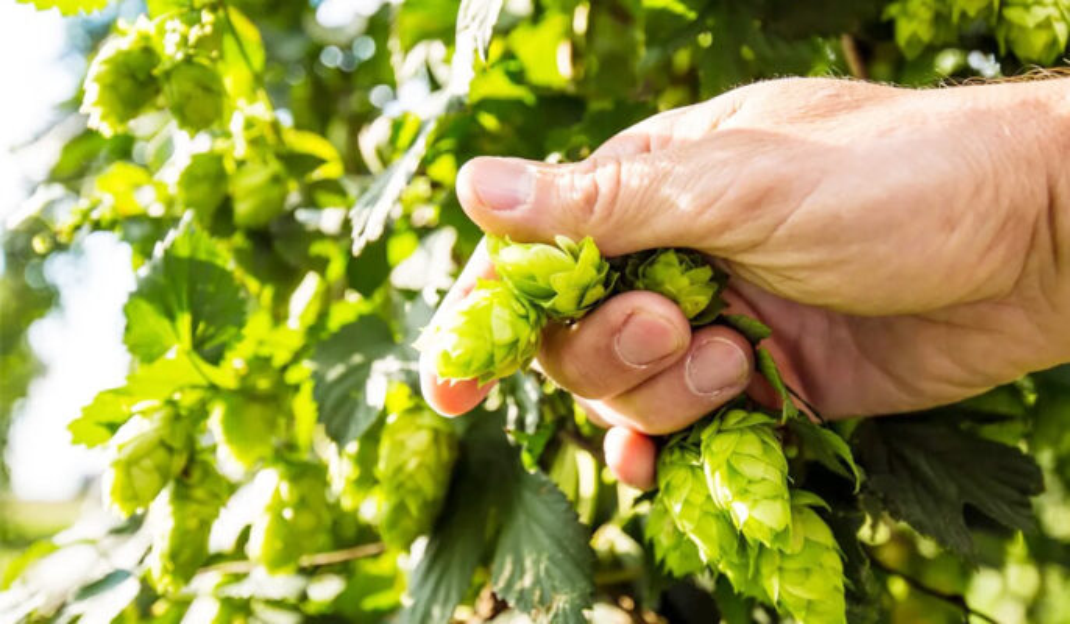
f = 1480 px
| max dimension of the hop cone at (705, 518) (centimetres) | 4.3 |
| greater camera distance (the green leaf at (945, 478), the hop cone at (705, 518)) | green leaf |
